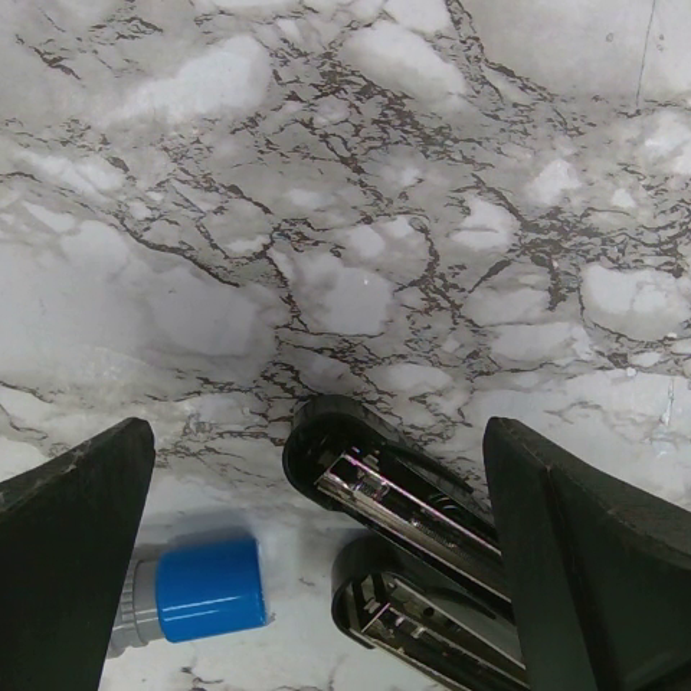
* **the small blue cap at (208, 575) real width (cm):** 3.1
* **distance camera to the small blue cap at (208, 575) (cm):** 18.8
